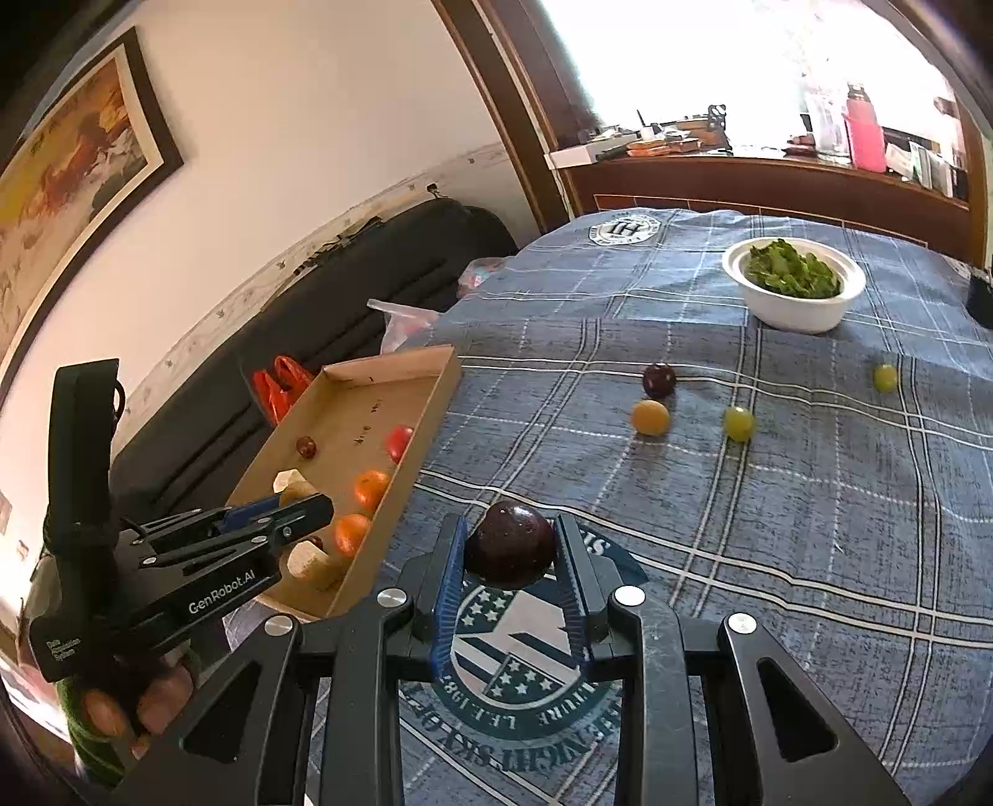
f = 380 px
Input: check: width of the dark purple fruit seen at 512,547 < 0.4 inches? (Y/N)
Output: N
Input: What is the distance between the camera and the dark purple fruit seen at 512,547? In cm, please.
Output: 10.6 centimeters
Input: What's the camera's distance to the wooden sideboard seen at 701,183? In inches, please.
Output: 26.1 inches
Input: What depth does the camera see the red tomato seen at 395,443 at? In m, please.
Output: 0.323 meters
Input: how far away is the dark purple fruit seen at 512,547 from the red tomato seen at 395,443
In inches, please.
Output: 9.4 inches
